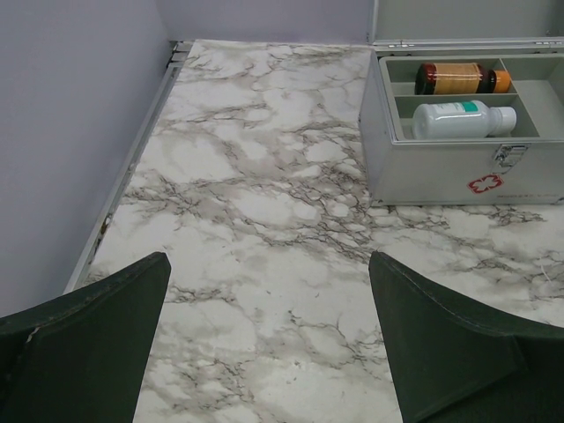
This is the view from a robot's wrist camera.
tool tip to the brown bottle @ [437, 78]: 0.350 m
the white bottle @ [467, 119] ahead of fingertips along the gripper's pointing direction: 0.223 m
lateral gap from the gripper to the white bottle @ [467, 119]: right 0.196 m
